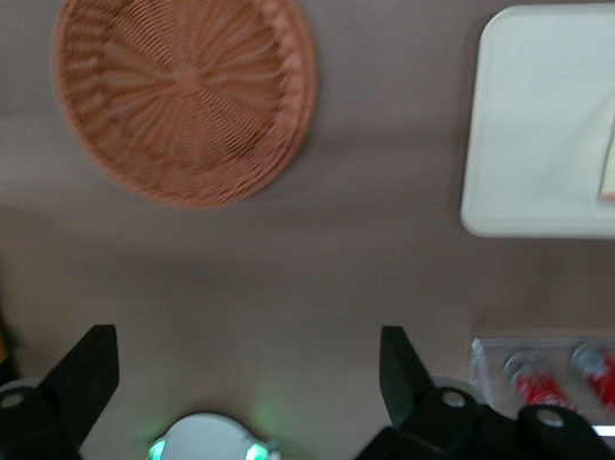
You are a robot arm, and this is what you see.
From the fingertips, how far forward (along the gripper axis) is the basket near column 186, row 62?
a) 22.0 in
b) 7.6 in
c) 15.4 in
d) 10.8 in
Answer: c
Estimate the sideways and vertical offset of the basket from the gripper's line of sight.
a) 4.1 in to the right / 5.5 in up
b) 4.1 in to the left / 5.5 in up
c) 4.1 in to the right / 5.5 in down
d) 4.1 in to the left / 5.5 in down
Answer: b
